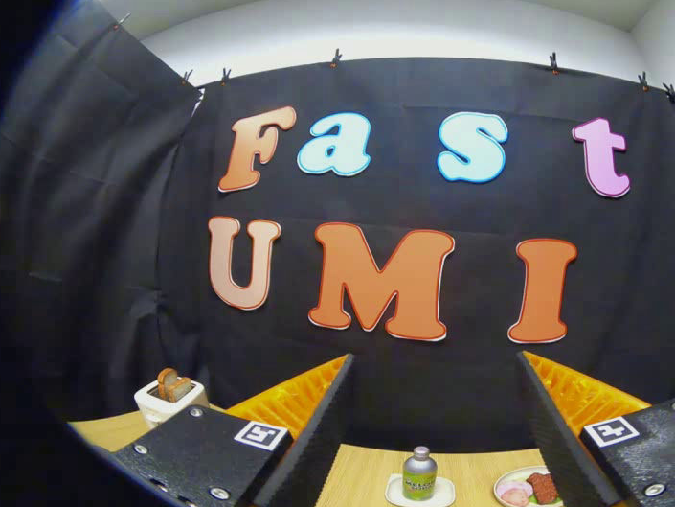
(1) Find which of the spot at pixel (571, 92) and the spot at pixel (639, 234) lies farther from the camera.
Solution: The spot at pixel (571, 92), by depth.
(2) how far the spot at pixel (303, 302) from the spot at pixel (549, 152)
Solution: 818 mm
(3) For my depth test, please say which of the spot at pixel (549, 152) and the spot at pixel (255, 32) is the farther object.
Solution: The spot at pixel (255, 32) is more distant.
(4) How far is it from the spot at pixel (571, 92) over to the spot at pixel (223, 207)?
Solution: 1207 mm or so.
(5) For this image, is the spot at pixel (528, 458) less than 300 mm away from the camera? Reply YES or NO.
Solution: NO
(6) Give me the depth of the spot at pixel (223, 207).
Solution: Its depth is about 1006 mm.
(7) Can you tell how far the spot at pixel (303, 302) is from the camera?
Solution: I'd say 856 mm.
